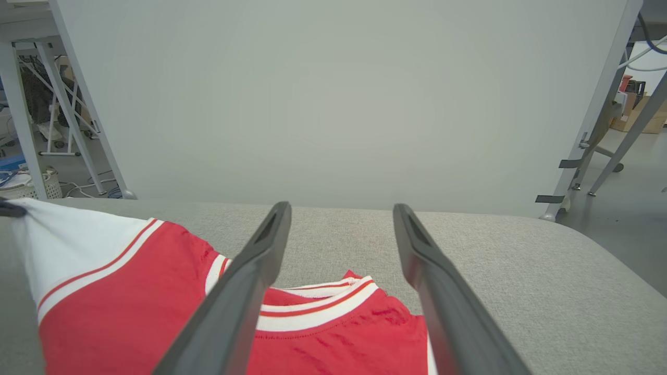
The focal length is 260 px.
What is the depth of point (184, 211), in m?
0.41
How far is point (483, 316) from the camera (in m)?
0.06
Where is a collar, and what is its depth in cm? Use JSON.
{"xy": [318, 307], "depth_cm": 20.9}
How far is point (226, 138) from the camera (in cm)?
63.5
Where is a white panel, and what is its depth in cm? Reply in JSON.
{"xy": [334, 94], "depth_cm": 55.3}
